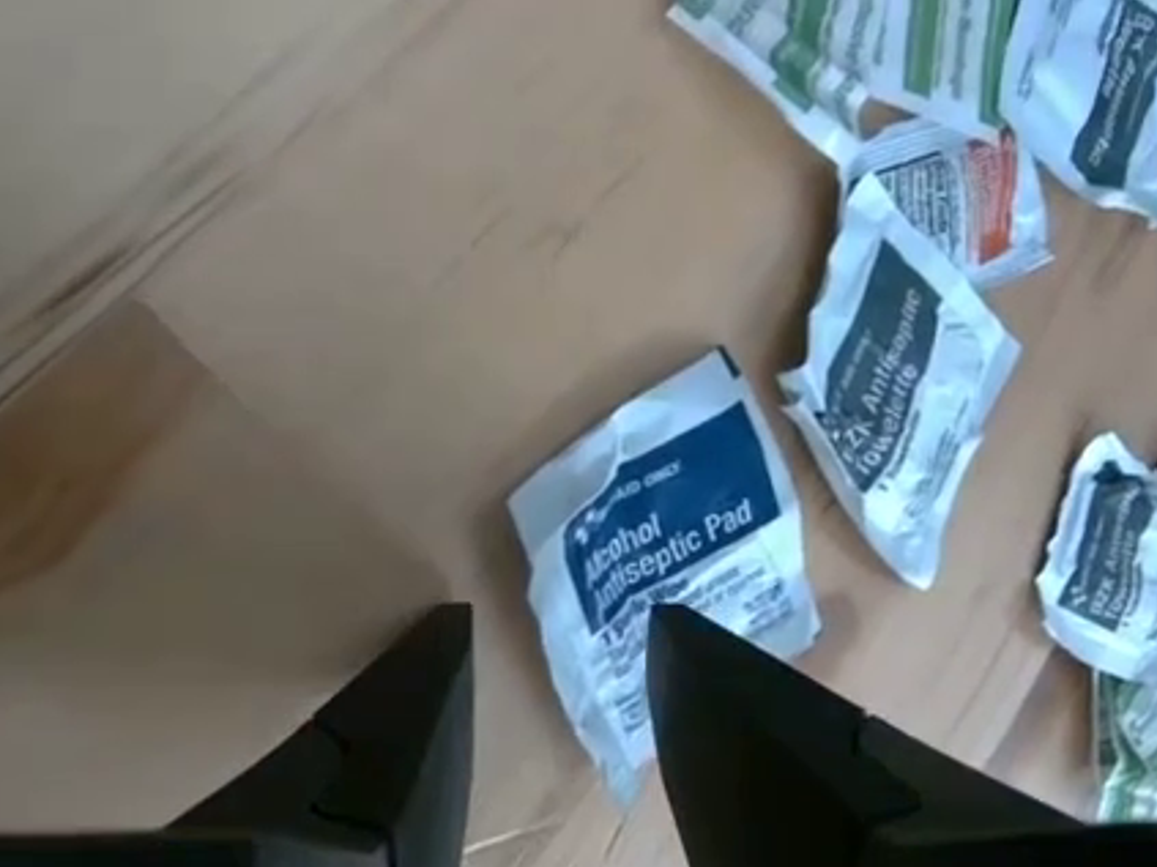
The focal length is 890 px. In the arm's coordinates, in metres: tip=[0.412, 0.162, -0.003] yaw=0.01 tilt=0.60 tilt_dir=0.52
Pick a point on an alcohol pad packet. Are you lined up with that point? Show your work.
Alcohol pad packet: at (671, 551)
Going straight down, the gripper lands at: (540, 623)
Offset right in the image ≈ 0.020 m
Offset up in the image ≈ 0.008 m
Image right, in the arm's axes = (cos(yaw), sin(yaw)) = (cos(0.01), sin(0.01)) = (1.000, 0.010)
Image up, in the arm's axes = (-sin(yaw), cos(yaw)) = (-0.010, 1.000)
Move = offset right × image right + offset up × image up = 0.020 × (1.000, 0.010) + 0.008 × (-0.010, 1.000) = (0.020, 0.008) m
Goal = tip + move = (0.412, 0.162) + (0.020, 0.008) = (0.432, 0.170) m
Length of the move = √(0.020² + 0.008²) = 0.022 m
Lined up (within 0.02 m)? 0.022 ≥ 0.02, so no
